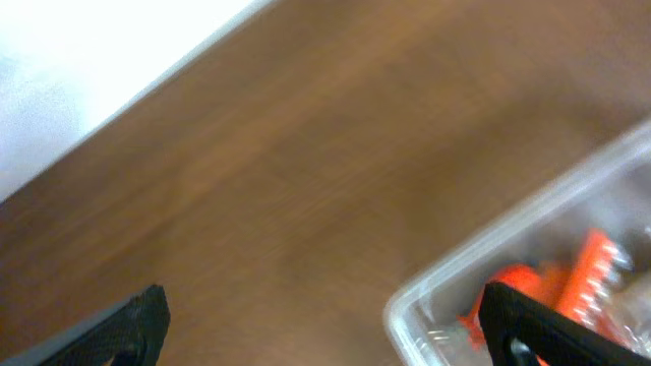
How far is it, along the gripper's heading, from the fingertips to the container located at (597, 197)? Around 0.185 m forward.
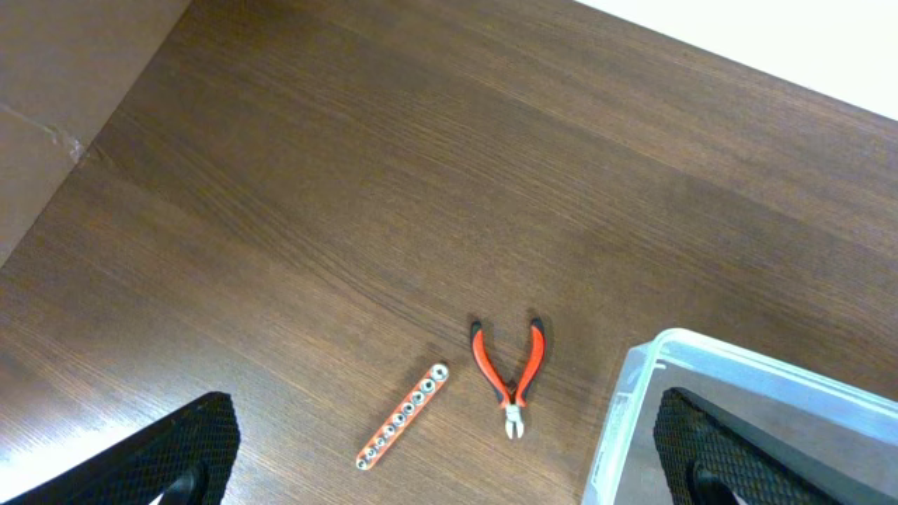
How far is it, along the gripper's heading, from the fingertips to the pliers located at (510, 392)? Around 0.260 m forward.
